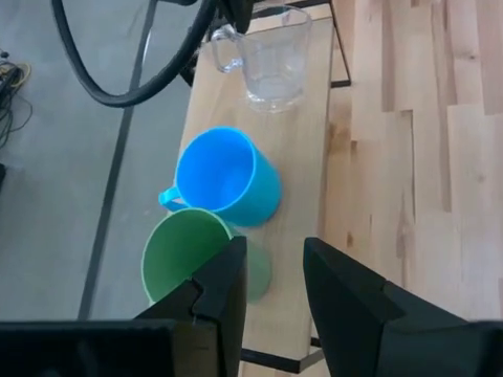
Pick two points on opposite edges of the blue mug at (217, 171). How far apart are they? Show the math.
Physical size ≈ 12.2 cm
Endpoints: (177, 161), (281, 189)
Apparent size = √((281 − 177)² + (189 − 161)²) = 108 px
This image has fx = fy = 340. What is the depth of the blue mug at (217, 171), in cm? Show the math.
Distance from the camera = focal length × physical size / apparent size = 340 × 12.2 / 108 = 38.4 cm
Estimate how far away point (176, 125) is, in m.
1.89
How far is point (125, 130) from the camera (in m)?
2.04
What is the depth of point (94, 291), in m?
1.74
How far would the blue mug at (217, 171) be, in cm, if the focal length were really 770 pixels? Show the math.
Distance from the camera = focal length × physical size / apparent size = 770 × 12.2 / 108 = 87.0 cm
